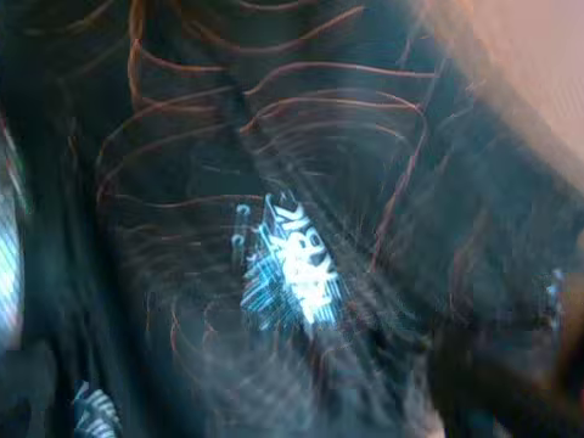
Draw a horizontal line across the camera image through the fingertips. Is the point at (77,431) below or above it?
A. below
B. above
A
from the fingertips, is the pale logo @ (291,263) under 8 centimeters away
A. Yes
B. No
B
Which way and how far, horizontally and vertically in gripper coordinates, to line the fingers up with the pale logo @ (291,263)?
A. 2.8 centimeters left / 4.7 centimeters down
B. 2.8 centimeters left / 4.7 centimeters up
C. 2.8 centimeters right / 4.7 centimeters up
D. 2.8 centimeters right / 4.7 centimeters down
D
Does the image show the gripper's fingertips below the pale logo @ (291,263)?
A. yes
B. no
A
